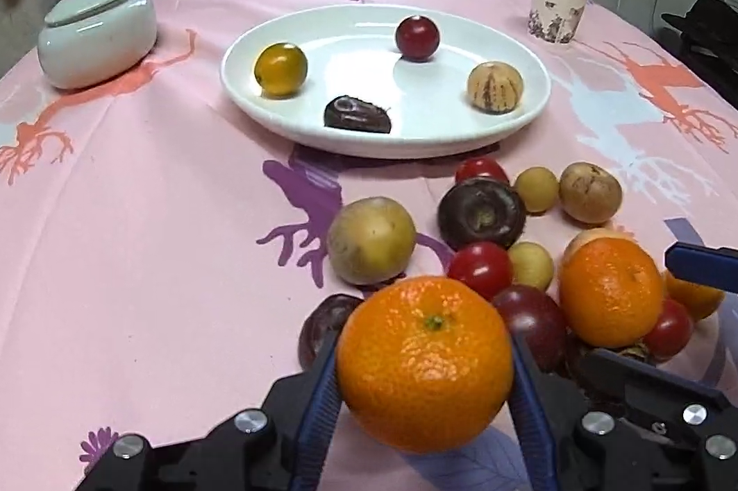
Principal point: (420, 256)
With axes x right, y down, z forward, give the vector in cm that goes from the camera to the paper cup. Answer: 14.4, -24.4, 39.2
